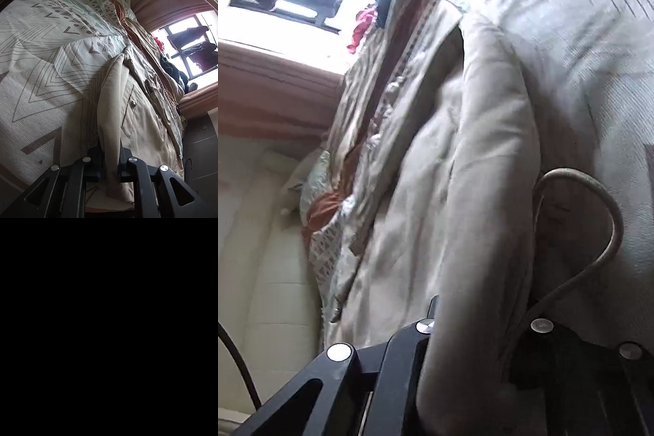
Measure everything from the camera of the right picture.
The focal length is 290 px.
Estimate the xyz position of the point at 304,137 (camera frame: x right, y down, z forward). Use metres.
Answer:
(-0.876, -0.503, 1.774)

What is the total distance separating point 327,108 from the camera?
172.0 centimetres

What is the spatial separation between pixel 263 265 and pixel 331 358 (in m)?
1.657

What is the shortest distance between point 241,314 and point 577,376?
1.512m

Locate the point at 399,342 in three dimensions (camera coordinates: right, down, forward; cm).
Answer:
(-1.2, 3.9, 8.7)

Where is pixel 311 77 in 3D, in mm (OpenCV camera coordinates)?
(-823, -856, 1632)

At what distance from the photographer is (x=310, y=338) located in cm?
115.8

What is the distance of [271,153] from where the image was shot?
1.802 meters

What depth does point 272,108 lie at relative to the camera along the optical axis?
1.641 meters

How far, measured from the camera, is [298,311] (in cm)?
125.9

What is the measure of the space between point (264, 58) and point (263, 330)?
1588 mm

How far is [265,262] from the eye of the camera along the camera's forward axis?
1.458m

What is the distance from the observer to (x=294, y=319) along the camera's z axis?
3.980 ft

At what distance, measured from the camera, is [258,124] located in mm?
1667

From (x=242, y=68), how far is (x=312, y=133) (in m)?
0.709

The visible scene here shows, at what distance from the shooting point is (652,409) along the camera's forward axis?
48 millimetres
